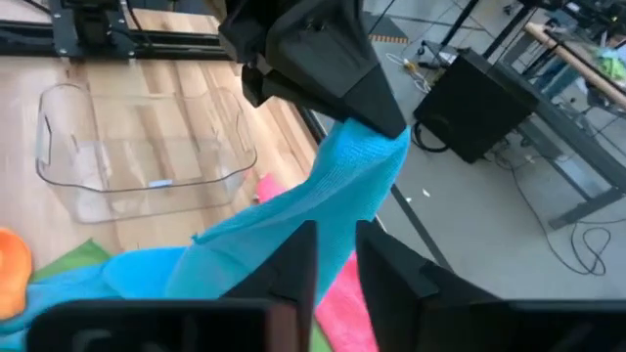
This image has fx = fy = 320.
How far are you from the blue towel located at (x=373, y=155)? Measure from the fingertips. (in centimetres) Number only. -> 6.6
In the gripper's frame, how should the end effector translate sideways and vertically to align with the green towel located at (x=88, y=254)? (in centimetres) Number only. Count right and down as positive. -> -29.1, 17.4
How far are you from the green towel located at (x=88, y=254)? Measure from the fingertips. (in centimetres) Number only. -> 41.6
